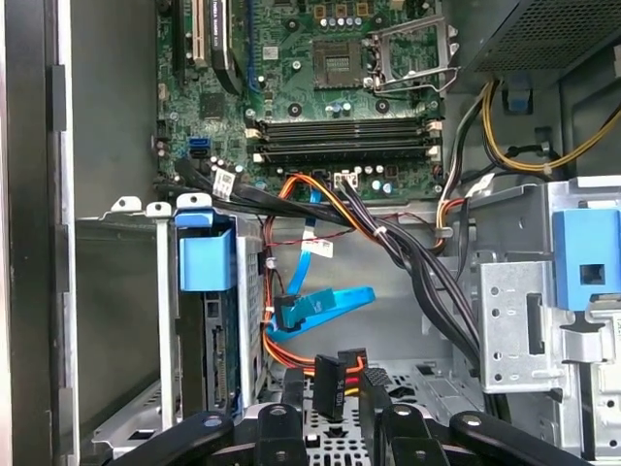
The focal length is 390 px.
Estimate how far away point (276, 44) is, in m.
0.333
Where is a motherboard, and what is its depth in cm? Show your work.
Position in the image: (268, 96)
Opposite edges: (158, 101), (441, 101)
Span in pixels = 441 - 158 = 283 px
Real span: about 24.3 cm
Depth = focal length * real span / span in pixels = 390 * 24.3 / 283 = 33.5 cm
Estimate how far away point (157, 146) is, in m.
0.322
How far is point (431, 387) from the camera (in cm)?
29.1
